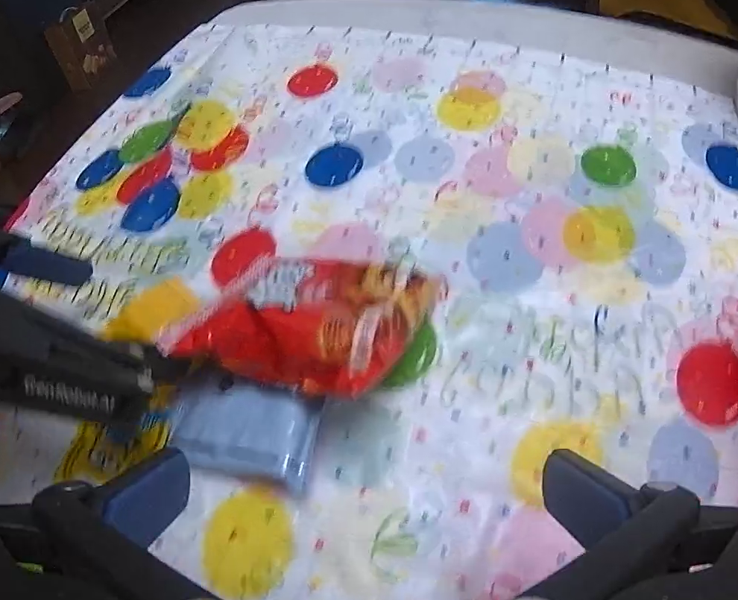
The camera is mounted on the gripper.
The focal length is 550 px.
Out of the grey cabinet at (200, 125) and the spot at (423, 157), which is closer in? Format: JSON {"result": null}
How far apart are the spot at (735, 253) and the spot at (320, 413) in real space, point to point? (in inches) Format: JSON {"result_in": 10}
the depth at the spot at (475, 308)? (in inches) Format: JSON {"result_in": 11}
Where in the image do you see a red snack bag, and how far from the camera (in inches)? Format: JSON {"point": [321, 332], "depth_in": 8}
